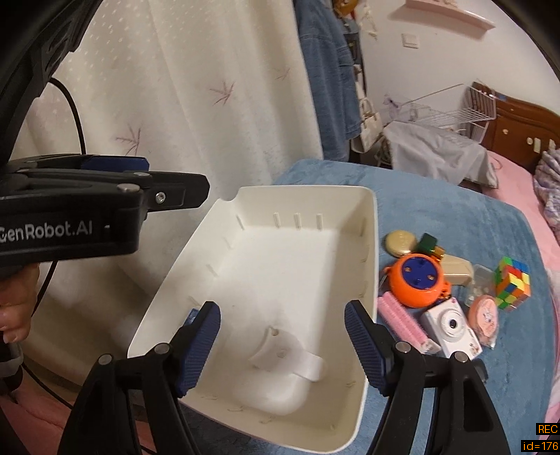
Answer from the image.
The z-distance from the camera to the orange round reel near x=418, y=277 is 9 inches.
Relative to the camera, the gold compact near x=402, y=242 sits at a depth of 11 inches.
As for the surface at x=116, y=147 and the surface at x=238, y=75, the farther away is the surface at x=238, y=75.
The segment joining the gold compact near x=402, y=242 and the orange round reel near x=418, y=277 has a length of 3 inches.
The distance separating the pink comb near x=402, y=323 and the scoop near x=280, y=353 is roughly 6 inches.
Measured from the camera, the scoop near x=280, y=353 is 9 inches away.
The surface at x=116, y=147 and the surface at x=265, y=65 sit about 16 inches from each other.
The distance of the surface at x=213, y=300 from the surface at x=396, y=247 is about 11 inches.
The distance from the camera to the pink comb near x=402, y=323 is 8 inches.
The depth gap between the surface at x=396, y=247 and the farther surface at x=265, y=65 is 4 inches.
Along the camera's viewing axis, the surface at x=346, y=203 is 12 inches out.
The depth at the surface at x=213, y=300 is 12 inches.
